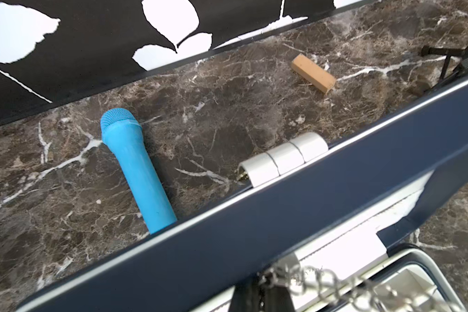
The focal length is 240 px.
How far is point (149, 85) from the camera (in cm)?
38.3
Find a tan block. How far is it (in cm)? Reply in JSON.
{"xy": [314, 74], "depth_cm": 37.3}
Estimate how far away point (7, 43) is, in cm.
30.8
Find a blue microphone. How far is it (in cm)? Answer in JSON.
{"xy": [139, 169], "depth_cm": 29.4}
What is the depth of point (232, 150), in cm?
33.8
